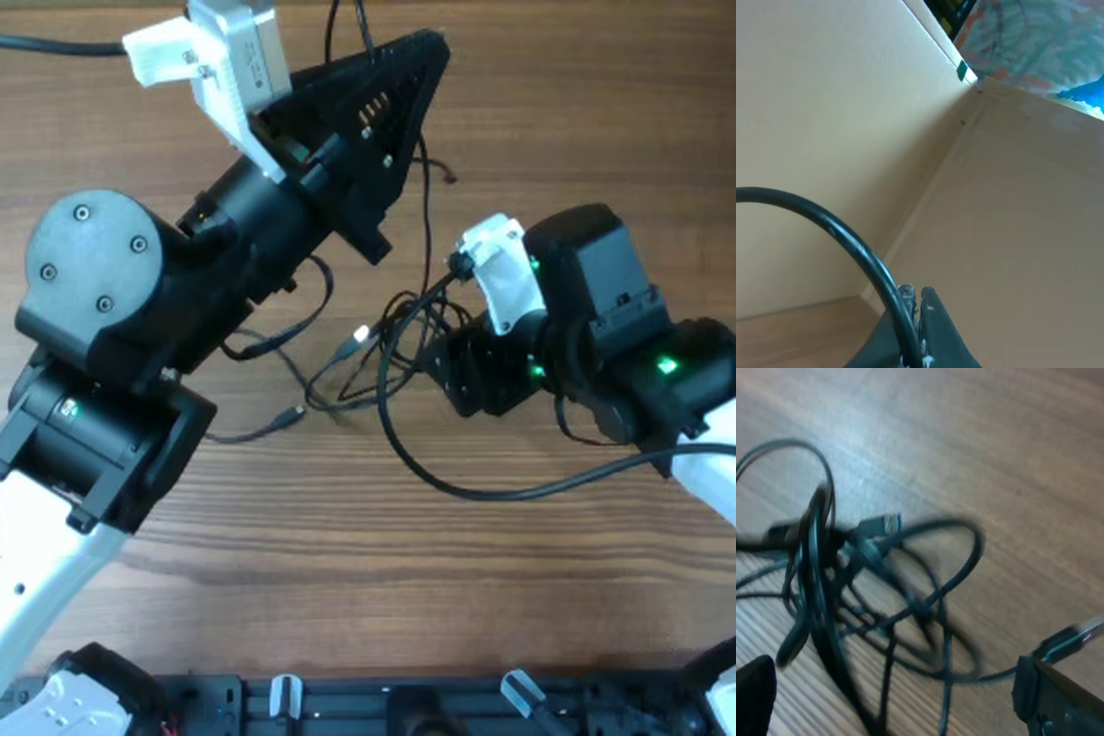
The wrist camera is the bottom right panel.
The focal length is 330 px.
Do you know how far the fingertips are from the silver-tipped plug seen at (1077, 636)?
18.8 centimeters
